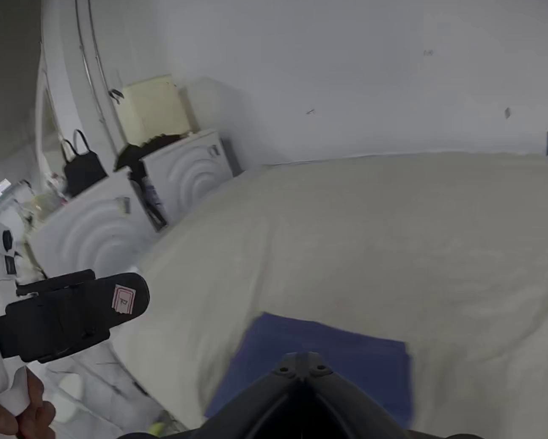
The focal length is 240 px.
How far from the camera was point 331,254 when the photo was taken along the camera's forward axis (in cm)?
46.5

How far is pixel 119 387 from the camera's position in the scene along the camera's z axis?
0.921m

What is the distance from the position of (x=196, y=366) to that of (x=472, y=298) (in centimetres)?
44.6

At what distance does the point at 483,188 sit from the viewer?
48.2 cm

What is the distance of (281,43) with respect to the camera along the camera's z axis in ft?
3.611

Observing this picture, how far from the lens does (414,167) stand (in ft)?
2.437

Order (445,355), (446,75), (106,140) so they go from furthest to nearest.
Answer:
1. (106,140)
2. (446,75)
3. (445,355)

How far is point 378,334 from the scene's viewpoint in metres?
0.275

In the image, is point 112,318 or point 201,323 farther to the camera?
point 201,323

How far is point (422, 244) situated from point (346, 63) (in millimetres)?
1016

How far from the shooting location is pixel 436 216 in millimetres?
453

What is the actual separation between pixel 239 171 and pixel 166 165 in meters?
0.643

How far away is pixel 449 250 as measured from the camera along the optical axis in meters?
0.353

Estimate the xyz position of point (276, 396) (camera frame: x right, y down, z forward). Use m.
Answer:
(-0.001, 0.061, 0.068)

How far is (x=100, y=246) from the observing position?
2.952 ft

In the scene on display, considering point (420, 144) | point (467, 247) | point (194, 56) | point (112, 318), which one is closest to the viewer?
point (112, 318)

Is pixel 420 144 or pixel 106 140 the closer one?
pixel 420 144

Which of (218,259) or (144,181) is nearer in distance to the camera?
(218,259)

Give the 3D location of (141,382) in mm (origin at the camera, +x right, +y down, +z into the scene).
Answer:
(-261, 291, 339)

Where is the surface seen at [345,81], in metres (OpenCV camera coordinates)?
(0.332, -0.694, 1.046)

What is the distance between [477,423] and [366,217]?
479mm

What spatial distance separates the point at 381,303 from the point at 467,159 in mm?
765
